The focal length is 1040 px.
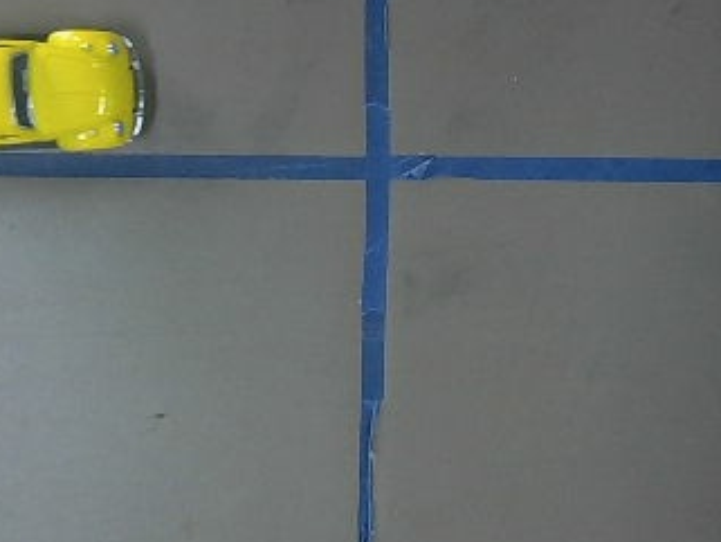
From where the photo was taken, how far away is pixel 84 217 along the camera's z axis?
1.468 ft

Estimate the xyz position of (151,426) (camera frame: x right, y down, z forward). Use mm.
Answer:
(-92, 68, 463)

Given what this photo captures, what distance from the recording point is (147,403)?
0.462 meters

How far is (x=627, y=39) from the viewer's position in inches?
17.05

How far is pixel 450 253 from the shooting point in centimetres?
44.9

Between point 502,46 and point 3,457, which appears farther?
point 3,457

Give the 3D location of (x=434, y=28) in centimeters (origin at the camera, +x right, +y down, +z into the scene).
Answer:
(3.1, -10.1, 43.2)

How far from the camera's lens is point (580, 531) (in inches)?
18.57

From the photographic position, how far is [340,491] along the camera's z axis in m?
0.468

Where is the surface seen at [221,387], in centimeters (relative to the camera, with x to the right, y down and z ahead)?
(-6.1, 5.1, 46.0)

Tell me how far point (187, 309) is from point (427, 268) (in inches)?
4.15

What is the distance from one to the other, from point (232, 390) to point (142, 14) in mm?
164

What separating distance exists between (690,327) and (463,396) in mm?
104

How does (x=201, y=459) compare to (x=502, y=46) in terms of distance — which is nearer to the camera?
(x=502, y=46)

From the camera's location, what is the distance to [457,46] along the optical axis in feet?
1.423

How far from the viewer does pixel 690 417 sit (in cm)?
46.2

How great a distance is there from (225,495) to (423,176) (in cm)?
16.7

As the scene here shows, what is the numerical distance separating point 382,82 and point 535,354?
135mm

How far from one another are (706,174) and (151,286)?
0.796 feet

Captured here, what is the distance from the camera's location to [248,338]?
0.456m
